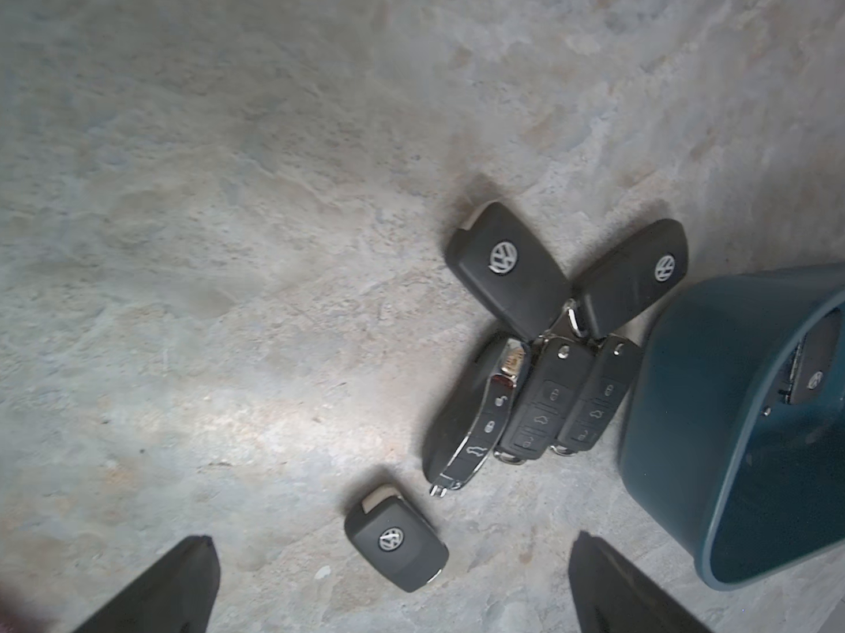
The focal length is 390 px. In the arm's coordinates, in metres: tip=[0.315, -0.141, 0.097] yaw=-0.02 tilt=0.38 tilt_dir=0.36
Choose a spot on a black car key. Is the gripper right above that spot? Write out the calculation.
Black car key: pixel (497, 257)
Where the gripper would land: (328, 391)
Offset right in the picture ≈ 0.068 m
Offset up in the picture ≈ 0.054 m
Picture right, in the arm's axes = (cos(yaw), sin(yaw)) = (cos(-0.02), sin(-0.02)) = (1.000, -0.020)
Picture up, in the arm's axes = (-sin(yaw), cos(yaw)) = (0.020, 1.000)
Move = offset right * picture right + offset up * picture up = 0.068 * (1.000, -0.020) + 0.054 * (0.020, 1.000) = (0.069, 0.053) m
Target = tip + move = (0.315, -0.141) + (0.069, 0.053) = (0.384, -0.088) m
Distance to move = sqrt(0.069^2 + 0.053^2) = 0.087 m
Lined up (within 0.02 m)? 0.087 >= 0.02, so no
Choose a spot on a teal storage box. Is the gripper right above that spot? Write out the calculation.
Teal storage box: pixel (762, 478)
Where the gripper would land: (328, 391)
Offset right in the picture ≈ 0.320 m
Offset up in the picture ≈ -0.116 m
Picture right, in the arm's axes = (cos(yaw), sin(yaw)) = (cos(-0.02), sin(-0.02)) = (1.000, -0.020)
Picture up, in the arm's axes = (-sin(yaw), cos(yaw)) = (0.020, 1.000)
Move = offset right * picture right + offset up * picture up = 0.320 * (1.000, -0.020) + (-0.116) * (0.020, 1.000) = (0.318, -0.122) m
Target = tip + move = (0.315, -0.141) + (0.318, -0.122) = (0.633, -0.263) m
Distance to move = sqrt(0.318^2 + (-0.122)^2) = 0.341 m
Lined up (within 0.02 m)? 0.341 >= 0.02, so no
